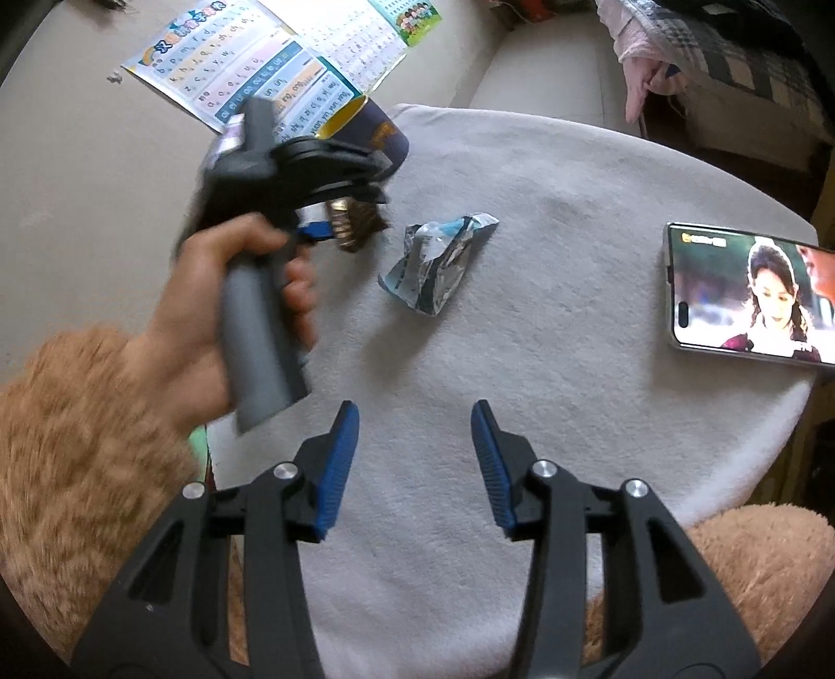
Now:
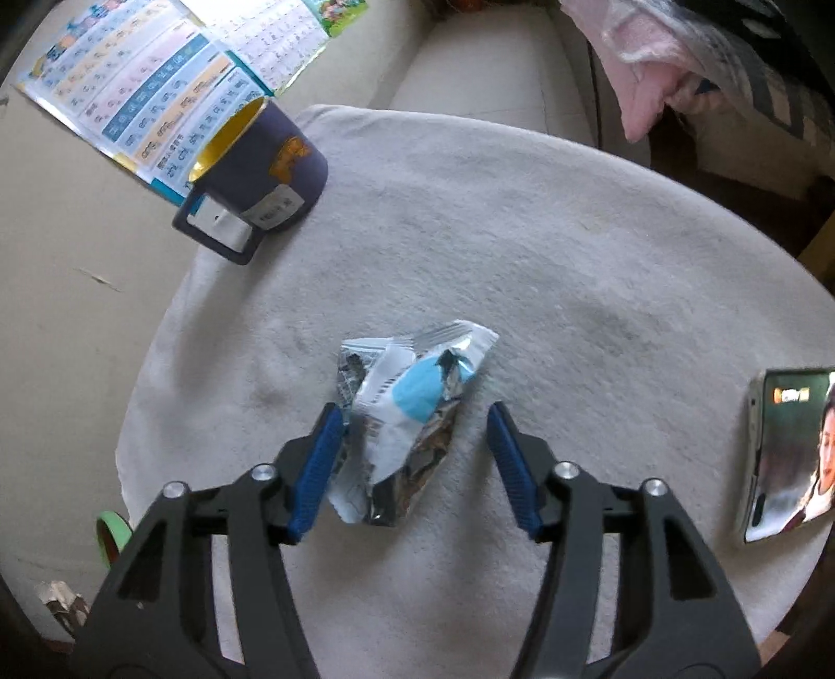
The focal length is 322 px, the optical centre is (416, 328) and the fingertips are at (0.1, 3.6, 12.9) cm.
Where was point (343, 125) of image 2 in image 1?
[420, 117]
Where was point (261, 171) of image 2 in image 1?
[365, 141]
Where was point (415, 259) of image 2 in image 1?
[459, 189]
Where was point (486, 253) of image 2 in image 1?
[499, 181]
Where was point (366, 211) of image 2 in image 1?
[434, 167]
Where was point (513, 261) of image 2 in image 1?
[513, 184]
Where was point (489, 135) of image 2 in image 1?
[516, 121]
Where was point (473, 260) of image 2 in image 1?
[492, 185]
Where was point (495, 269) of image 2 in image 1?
[503, 189]
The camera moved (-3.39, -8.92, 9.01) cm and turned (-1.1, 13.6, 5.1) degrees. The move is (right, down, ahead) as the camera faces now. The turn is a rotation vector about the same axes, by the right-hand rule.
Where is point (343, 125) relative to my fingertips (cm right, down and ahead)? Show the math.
Match in image 1: (420, 117)
Lens distortion: too large to triangulate
Depth ≈ 24.9 cm
Right of the camera ≈ -6.7 cm
Down from the camera ≈ -18.9 cm
From the fingertips = (right, down, depth) - fingertips = (-6.7, -18.9, 24.9) - (0.1, 3.6, 12.9) = (-6.8, -22.5, 12.0) cm
Would the fingertips close on that exact spot? no
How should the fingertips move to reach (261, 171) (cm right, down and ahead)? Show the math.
Match in image 1: (365, 141)
Lens distortion: too large to triangulate
Depth ≈ 17.6 cm
Right of the camera ≈ -10.2 cm
Down from the camera ≈ -10.4 cm
From the fingertips = (right, down, depth) - fingertips = (-10.2, -10.4, 17.6) - (0.1, 3.6, 12.9) = (-10.3, -14.0, 4.7) cm
Would the fingertips close on that exact spot? no
